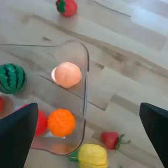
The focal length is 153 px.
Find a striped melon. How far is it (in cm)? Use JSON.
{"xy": [9, 78], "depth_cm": 28.0}
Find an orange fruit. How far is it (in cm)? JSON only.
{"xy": [61, 122], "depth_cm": 27.3}
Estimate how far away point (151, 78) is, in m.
0.323
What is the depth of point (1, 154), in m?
0.062
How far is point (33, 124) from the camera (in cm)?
9.5
